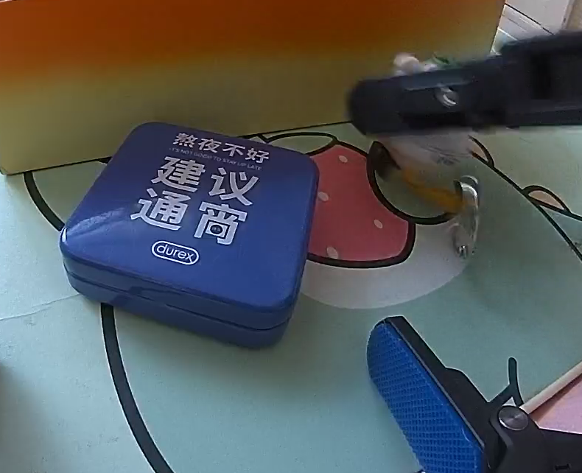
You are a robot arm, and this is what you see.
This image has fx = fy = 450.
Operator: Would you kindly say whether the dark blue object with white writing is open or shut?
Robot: It is shut.
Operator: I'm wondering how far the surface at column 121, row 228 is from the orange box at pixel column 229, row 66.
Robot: Looks like 7.9 centimeters.
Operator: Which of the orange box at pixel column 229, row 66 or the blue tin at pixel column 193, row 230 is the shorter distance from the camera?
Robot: The nearer one is the blue tin.
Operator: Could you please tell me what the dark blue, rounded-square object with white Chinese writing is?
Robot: It is a flat Durex-branded tin with a lid.
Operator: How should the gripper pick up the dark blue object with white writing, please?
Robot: Grip it gently by opposite sides.
